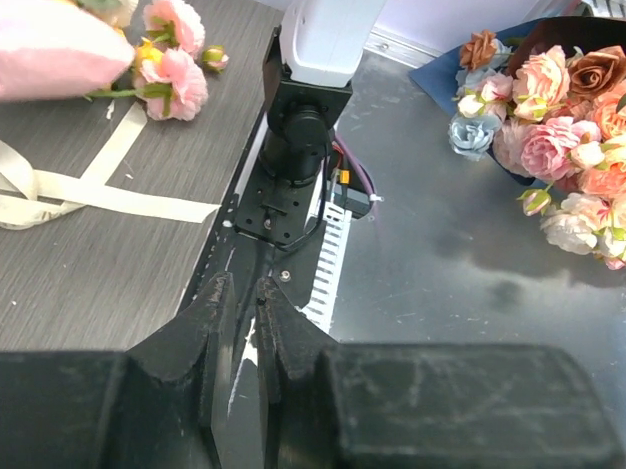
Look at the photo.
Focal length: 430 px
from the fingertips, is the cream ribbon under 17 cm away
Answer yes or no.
No
